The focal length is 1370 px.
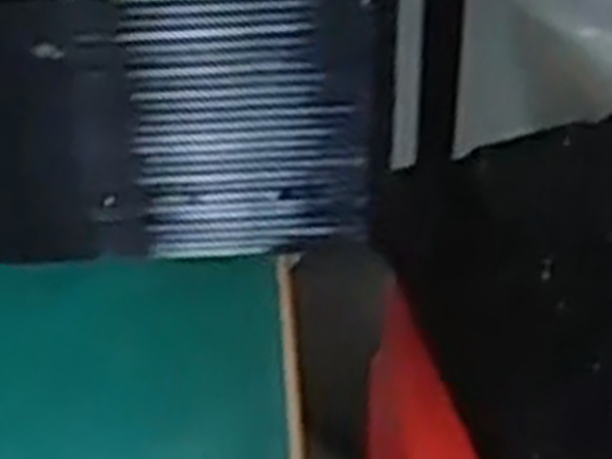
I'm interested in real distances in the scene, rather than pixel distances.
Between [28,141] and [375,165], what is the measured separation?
0.148 metres

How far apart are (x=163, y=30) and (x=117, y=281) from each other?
12.6 cm

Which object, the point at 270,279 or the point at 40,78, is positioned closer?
the point at 40,78

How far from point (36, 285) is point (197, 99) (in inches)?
4.51

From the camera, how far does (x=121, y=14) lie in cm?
51.5

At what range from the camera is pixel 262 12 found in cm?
51.7

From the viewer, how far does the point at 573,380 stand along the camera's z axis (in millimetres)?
817

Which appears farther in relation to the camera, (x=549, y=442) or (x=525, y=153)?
(x=525, y=153)

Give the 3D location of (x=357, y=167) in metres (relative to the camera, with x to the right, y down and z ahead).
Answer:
(0.022, -0.027, 0.582)

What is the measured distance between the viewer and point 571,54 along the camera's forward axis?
1.026 m

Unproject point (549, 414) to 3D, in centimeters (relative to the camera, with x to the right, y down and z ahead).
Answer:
(14.1, 10.7, 80.5)

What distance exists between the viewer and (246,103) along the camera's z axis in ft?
1.815

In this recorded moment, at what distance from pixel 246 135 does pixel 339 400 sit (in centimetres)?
72.2

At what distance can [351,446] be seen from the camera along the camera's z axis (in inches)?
52.77

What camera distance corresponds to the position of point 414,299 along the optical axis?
85.2cm

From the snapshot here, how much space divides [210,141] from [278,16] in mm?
73

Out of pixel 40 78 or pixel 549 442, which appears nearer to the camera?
pixel 40 78

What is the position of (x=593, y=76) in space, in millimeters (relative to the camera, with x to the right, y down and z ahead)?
(214, -115, 1025)

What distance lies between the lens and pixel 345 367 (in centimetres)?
120.7

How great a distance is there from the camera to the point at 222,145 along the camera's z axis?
1.867ft

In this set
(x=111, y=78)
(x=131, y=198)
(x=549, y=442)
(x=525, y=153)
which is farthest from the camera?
(x=525, y=153)

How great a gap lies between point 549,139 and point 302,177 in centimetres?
40.0

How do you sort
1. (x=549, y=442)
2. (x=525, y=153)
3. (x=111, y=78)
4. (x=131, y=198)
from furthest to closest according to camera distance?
(x=525, y=153)
(x=549, y=442)
(x=131, y=198)
(x=111, y=78)
